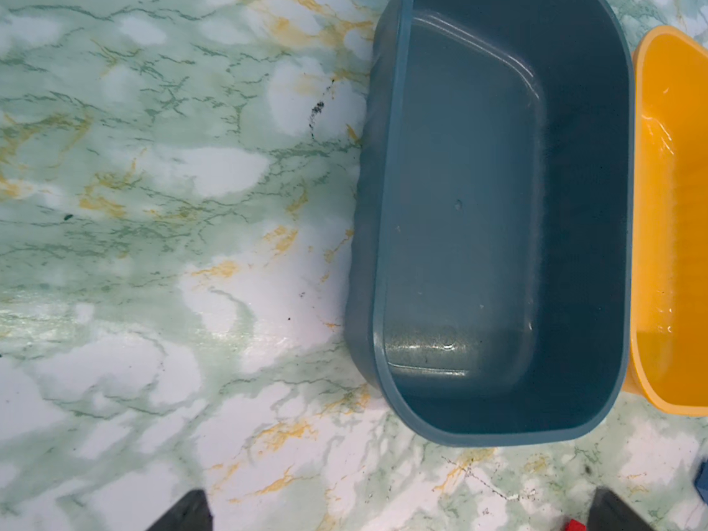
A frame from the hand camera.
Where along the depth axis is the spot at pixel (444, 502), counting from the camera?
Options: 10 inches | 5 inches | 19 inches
10 inches
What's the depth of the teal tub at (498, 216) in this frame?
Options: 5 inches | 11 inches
11 inches
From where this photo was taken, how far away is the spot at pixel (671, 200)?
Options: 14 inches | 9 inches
14 inches
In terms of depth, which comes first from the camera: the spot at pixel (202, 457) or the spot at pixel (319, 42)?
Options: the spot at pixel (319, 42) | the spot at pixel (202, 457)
the spot at pixel (202, 457)
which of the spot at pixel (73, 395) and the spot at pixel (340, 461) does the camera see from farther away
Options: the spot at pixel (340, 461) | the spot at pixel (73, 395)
the spot at pixel (340, 461)
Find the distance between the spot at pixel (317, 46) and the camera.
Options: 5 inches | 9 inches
9 inches
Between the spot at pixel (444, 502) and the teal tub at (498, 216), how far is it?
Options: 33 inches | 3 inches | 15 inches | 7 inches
7 inches
